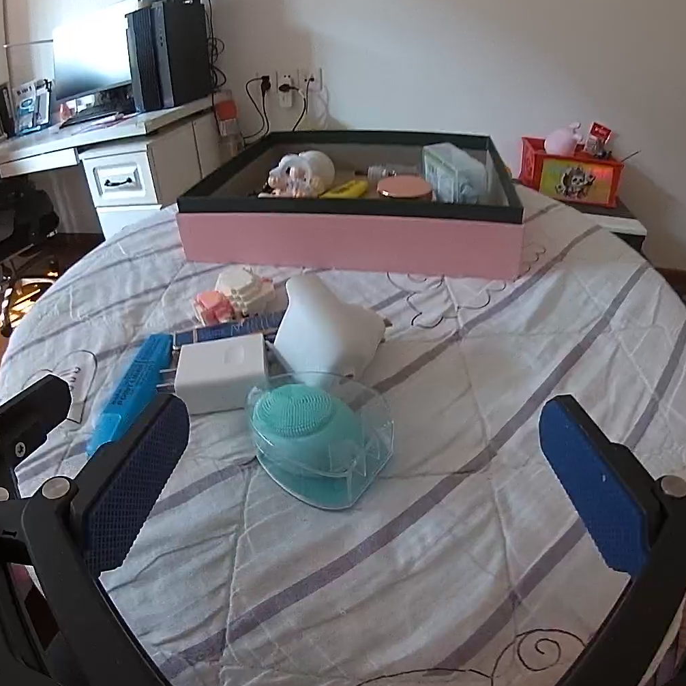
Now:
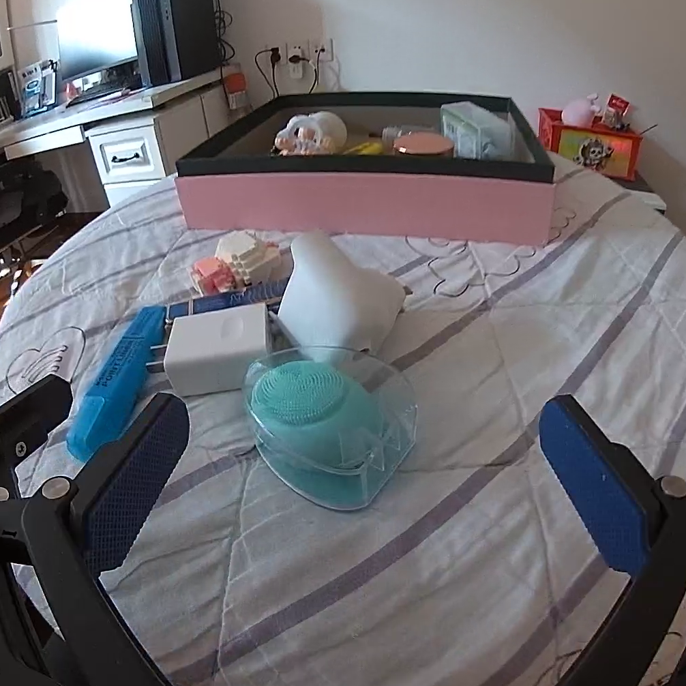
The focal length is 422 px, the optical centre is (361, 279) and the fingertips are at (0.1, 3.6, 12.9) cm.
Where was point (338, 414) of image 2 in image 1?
[327, 429]
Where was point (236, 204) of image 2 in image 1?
[232, 240]
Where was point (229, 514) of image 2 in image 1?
[234, 514]
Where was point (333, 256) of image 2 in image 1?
[322, 293]
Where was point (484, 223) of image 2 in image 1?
[459, 260]
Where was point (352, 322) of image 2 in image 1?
[339, 352]
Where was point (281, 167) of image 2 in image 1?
[274, 207]
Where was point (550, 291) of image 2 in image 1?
[516, 322]
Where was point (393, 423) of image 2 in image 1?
[373, 436]
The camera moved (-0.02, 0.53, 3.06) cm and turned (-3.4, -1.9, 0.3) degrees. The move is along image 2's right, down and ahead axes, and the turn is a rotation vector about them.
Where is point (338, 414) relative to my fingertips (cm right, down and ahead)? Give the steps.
Match in image 1: (327, 429)
Lens distortion: too large to triangulate
Depth by eye: about 14.3 cm
Right of the camera = (x - centre x) * depth / focal length = (338 - 361) * 14.3 / 422 = -0.8 cm
Down from the camera = (y - centre y) * depth / focal length = (414 - 279) * 14.3 / 422 = 4.6 cm
From the fingertips = (right, down, depth) - fingertips = (-0.8, 4.6, 14.3) - (0.1, 3.6, 12.9) = (-0.9, 1.0, 1.4) cm
If I closed now, would that point be between the fingertips? maybe
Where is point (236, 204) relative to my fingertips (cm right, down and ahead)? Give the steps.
Match in image 1: (232, 240)
Lens distortion: too large to triangulate
Depth by eye: about 30.8 cm
Right of the camera: about -9.5 cm
Down from the camera: about -5.8 cm
From the fingertips = (right, down, depth) - fingertips = (-9.5, -5.8, 30.8) - (0.1, 3.6, 12.9) = (-9.6, -9.4, 17.9) cm
If I closed now, would that point be between the fingertips? no
